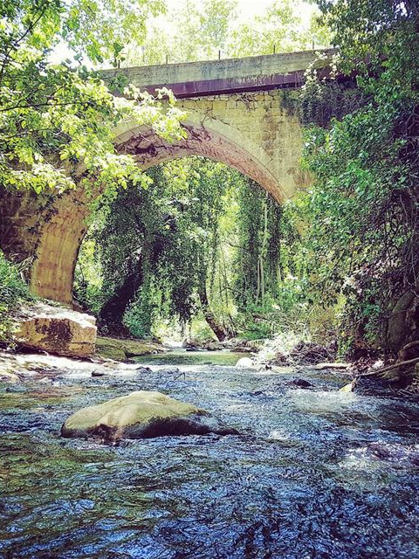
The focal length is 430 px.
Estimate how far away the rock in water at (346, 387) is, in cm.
436.3
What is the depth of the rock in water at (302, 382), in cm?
482.8
